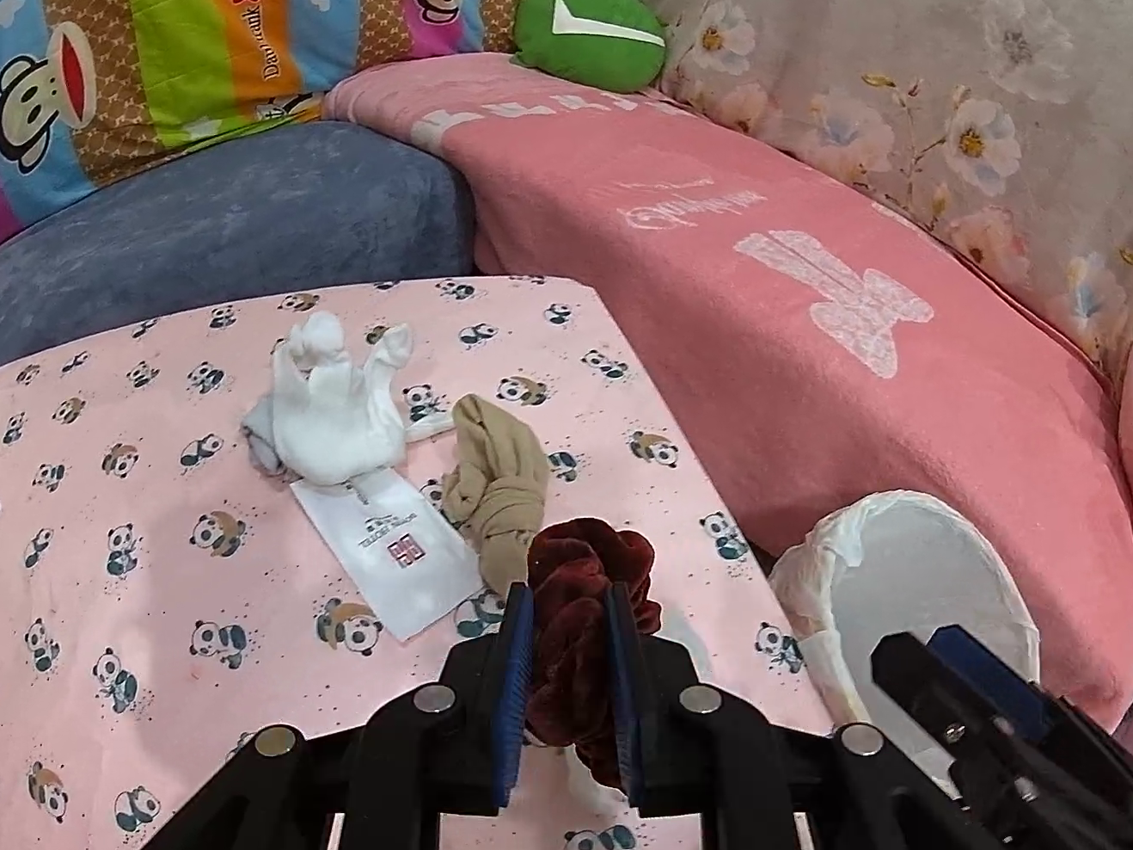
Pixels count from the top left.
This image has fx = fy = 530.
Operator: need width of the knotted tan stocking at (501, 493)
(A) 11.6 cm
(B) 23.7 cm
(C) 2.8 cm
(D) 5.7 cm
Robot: (D) 5.7 cm
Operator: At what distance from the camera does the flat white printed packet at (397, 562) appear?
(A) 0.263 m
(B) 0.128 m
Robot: (A) 0.263 m
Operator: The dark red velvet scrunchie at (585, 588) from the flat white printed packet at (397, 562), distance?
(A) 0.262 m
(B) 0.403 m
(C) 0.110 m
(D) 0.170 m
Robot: (D) 0.170 m
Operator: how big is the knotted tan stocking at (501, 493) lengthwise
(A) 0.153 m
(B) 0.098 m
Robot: (B) 0.098 m
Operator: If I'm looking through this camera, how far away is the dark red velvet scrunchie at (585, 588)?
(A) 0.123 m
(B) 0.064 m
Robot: (A) 0.123 m
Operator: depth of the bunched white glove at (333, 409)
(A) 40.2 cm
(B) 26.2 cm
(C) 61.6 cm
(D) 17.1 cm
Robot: (B) 26.2 cm
